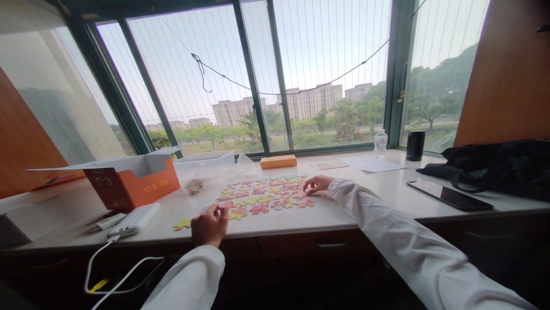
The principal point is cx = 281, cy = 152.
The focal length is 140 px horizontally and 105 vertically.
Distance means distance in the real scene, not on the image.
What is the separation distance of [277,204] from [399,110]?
1.200 m

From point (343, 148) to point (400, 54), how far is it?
0.829 m

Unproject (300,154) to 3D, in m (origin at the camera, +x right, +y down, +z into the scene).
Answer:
(0.148, 0.020, 1.074)

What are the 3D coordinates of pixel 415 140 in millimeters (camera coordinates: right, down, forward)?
(715, -86, 725)

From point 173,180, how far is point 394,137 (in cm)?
149.2

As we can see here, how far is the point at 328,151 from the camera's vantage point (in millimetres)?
1086

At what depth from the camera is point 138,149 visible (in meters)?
1.025

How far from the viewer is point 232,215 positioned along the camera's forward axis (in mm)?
416

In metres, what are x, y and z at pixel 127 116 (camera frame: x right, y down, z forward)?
(-1.096, -0.334, 0.960)

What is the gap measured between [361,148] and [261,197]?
0.960 meters

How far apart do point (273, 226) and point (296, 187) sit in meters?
0.230

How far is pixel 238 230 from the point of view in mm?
358

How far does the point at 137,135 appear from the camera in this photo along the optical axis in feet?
3.261

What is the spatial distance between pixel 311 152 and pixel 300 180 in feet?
1.696

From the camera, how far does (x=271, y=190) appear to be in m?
0.550

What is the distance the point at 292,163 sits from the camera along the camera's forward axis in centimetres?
85.1

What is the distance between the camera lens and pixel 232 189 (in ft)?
1.969

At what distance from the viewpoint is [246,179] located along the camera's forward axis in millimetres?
709
